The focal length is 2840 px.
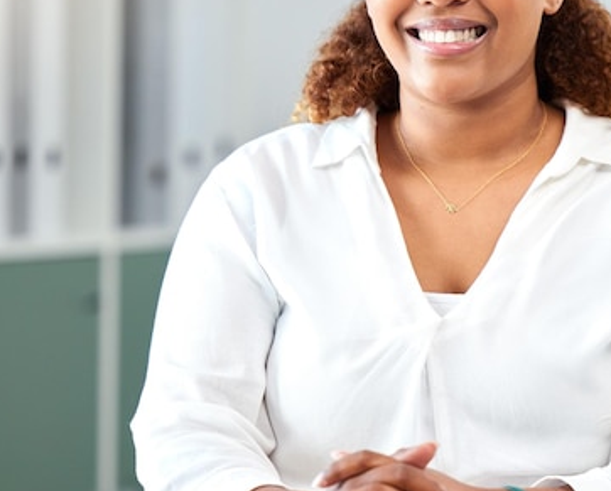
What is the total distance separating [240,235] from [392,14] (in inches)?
10.7

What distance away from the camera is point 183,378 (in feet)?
8.86

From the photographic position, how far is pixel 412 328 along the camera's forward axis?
2.69 metres

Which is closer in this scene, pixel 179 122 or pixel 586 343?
pixel 586 343

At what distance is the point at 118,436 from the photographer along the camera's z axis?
5.84 metres

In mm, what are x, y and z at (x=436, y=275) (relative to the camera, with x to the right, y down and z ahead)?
(128, 30, 2775)

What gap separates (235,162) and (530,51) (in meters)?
0.33

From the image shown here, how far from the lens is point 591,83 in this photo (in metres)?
2.99

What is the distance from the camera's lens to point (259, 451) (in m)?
2.67

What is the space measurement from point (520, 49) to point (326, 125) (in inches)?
10.0

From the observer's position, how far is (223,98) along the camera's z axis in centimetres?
609

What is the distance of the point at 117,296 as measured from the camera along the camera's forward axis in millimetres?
5784

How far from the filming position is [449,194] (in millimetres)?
2879

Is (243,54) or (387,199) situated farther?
(243,54)

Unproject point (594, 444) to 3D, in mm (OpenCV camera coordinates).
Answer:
(272, 187, 2673)

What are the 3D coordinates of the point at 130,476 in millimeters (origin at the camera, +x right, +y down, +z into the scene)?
(-364, 482, 5930)

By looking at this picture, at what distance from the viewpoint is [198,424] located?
8.67 ft

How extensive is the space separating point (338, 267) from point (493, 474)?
277 mm

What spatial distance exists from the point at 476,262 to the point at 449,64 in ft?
0.67

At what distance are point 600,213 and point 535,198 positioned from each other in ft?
0.23

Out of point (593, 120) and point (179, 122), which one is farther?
point (179, 122)
